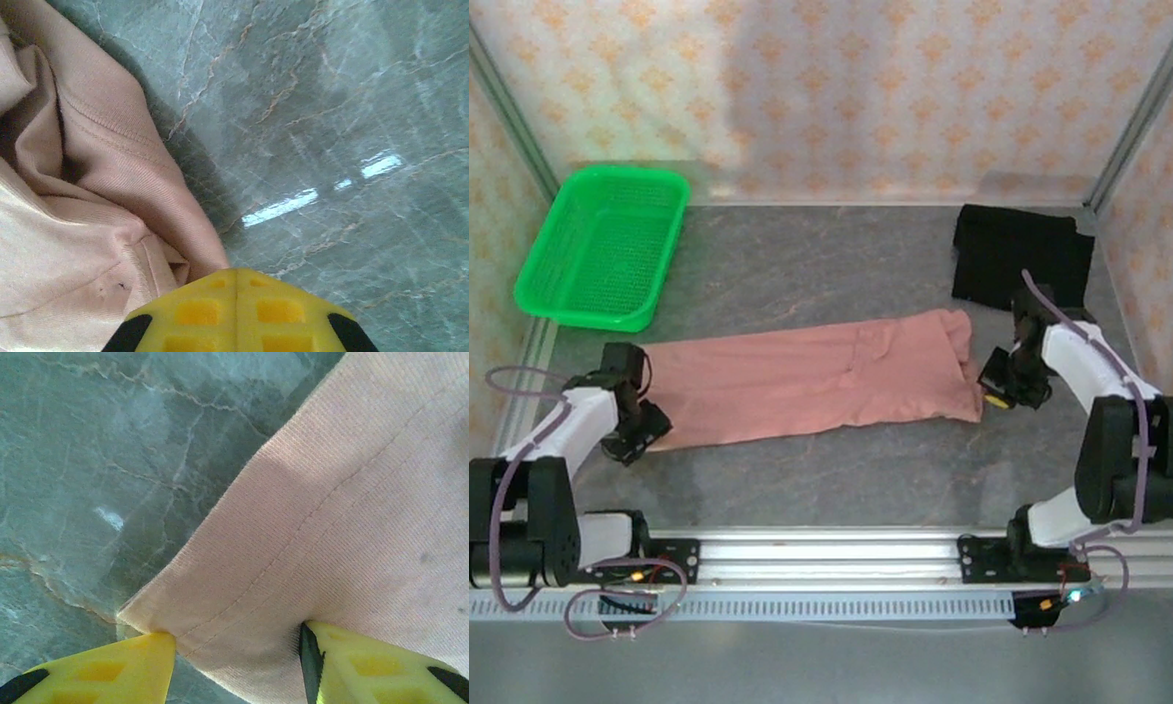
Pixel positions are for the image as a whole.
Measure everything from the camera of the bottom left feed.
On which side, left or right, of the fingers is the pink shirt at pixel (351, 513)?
right
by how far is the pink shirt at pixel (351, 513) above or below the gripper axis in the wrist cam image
4.1 centimetres up
